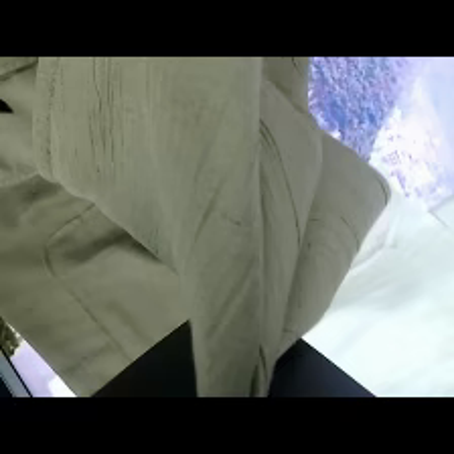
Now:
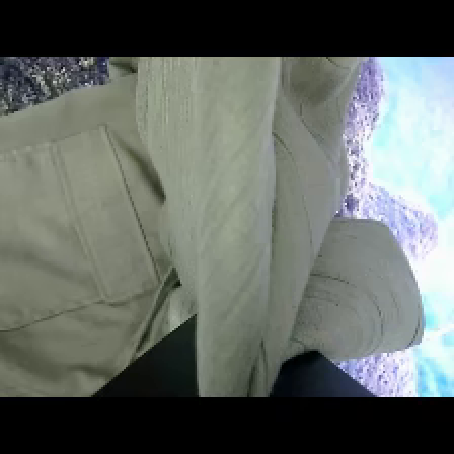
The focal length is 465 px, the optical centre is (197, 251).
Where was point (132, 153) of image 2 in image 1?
out of view
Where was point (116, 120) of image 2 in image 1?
out of view
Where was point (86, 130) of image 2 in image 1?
out of view
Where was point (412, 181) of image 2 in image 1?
out of view
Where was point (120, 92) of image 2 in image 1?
out of view
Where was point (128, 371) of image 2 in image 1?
on the gripper
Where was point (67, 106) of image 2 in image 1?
out of view
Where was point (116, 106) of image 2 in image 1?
out of view
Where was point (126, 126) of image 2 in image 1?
out of view
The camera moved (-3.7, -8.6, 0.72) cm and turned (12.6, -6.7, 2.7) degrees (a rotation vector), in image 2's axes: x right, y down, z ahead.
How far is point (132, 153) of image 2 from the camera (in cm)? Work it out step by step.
Match in image 1: out of view, so can't triangulate
Depth by eye ≈ 42.2 cm
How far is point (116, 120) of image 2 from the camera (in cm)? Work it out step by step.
Match in image 1: out of view, so can't triangulate
Depth by eye ≈ 42.7 cm
